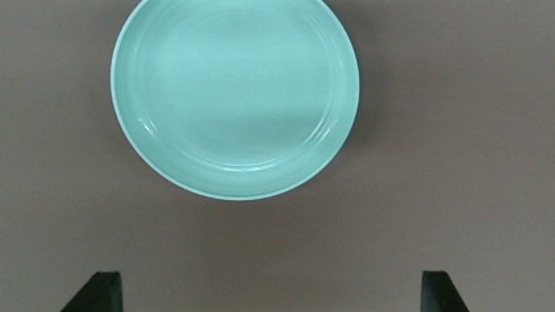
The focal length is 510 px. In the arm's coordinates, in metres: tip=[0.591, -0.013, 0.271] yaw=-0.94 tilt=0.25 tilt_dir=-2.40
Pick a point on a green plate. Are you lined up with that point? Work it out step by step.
Green plate: at (236, 74)
Going straight down, the gripper lands at: (282, 56)
Gap right in the image: about -0.039 m
Gap up in the image: about -0.014 m
Image right, in the arm's axes = (cos(yaw), sin(yaw)) = (cos(-0.94), sin(-0.94)) = (0.590, -0.808)
Image up, in the arm's axes = (-sin(yaw), cos(yaw)) = (0.808, 0.590)
Move = gap right * image right + gap up * image up = -0.039 * (0.590, -0.808) + (-0.014) * (0.808, 0.590) = (-0.034, 0.023) m
New position = tip + move = (0.591, -0.013) + (-0.034, 0.023) = (0.557, 0.010) m
Length of the move = sqrt((-0.034)^2 + 0.023^2) = 0.041 m
Lined up (within 0.02 m)? 0.041 >= 0.02, so no
